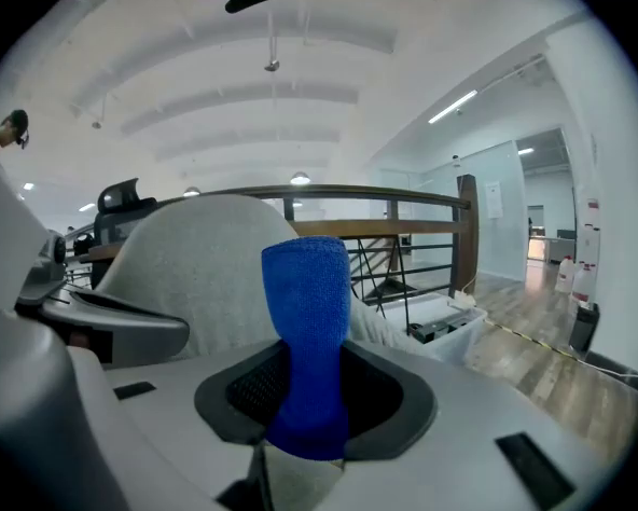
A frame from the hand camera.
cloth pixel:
<307, 331>
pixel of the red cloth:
not visible
